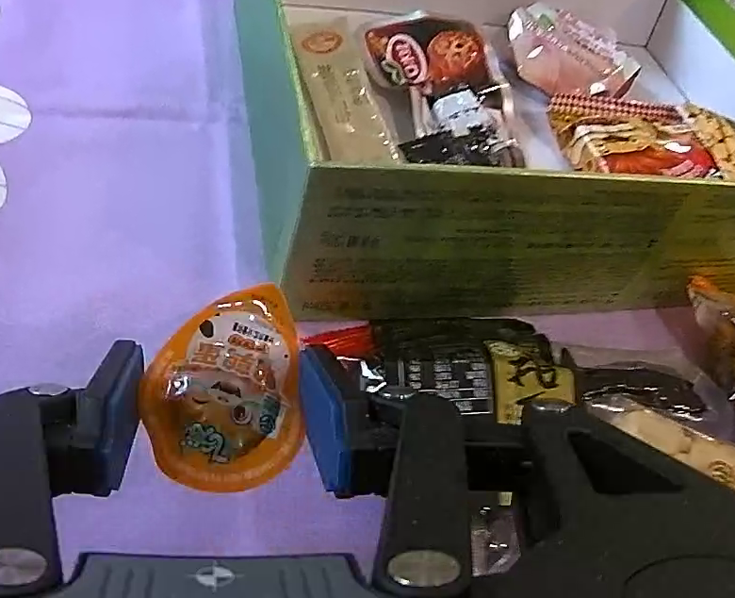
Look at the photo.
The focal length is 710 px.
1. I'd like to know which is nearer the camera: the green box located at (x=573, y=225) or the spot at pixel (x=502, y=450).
spot at pixel (x=502, y=450)
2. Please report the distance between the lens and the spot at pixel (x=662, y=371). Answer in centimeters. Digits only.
23.7
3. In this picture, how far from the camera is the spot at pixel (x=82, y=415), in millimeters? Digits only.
100
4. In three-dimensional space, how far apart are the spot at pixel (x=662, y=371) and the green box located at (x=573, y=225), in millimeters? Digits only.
66
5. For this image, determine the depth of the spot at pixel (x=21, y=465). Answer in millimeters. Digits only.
77
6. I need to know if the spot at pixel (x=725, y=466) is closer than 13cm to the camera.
No.
